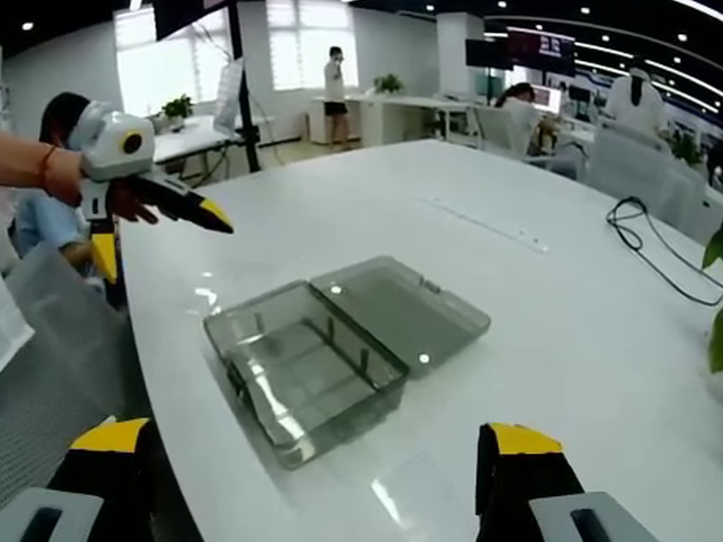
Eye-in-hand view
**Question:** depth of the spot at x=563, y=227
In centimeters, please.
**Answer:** 58.6 cm

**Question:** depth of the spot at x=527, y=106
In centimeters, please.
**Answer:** 176.3 cm

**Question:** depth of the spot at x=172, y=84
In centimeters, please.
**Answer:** 365.6 cm

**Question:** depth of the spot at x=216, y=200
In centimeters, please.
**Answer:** 70.4 cm

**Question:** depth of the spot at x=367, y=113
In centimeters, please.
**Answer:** 390.8 cm

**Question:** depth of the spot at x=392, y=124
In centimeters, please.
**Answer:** 384.6 cm

